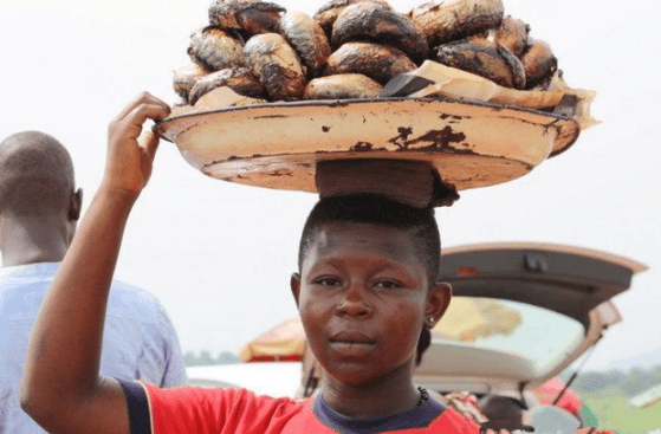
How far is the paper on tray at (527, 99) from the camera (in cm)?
254.1
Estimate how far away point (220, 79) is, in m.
2.69
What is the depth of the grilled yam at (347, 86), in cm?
258.4
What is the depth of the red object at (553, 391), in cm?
990.6
